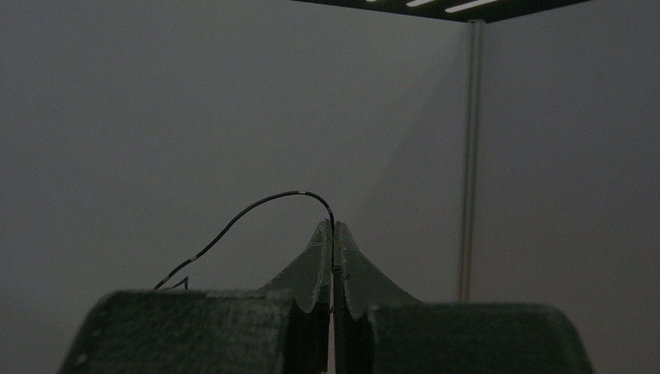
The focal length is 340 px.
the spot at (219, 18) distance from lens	53 cm
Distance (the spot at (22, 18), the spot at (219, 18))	24 cm
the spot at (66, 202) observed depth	46 cm
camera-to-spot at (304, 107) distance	64 cm
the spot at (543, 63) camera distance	78 cm
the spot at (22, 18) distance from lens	41 cm
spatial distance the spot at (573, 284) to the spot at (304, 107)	77 cm
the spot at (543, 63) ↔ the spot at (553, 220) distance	38 cm
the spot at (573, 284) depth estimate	82 cm
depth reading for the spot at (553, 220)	83 cm
